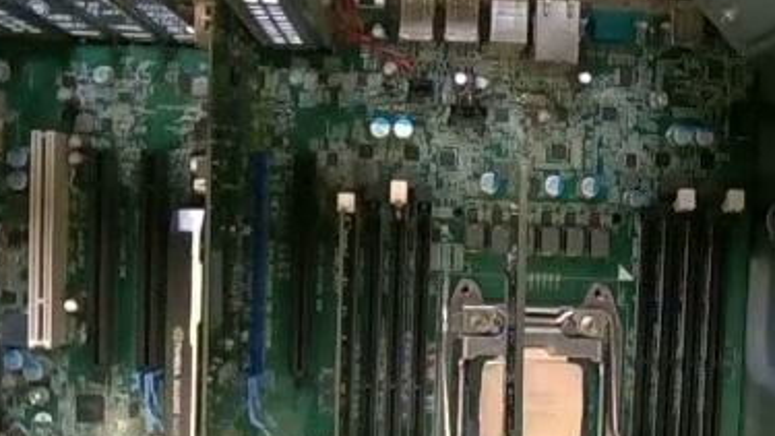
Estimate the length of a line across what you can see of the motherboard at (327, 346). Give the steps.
True span ~ 30.7 cm
Edges: (3, 376), (742, 308)
Span in the image = sqrt((742 - 3)**2 + (376 - 308)**2) = 742 px
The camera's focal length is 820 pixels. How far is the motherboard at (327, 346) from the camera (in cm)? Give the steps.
Distance = focal length * true span / span in the image = 820 * 30.7 / 742 = 33.9 cm
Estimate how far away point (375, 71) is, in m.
0.334
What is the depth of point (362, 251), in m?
0.332
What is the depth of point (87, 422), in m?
0.336
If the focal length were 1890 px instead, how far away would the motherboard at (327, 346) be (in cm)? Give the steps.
Distance = focal length * true span / span in the image = 1890 * 30.7 / 742 = 78.2 cm
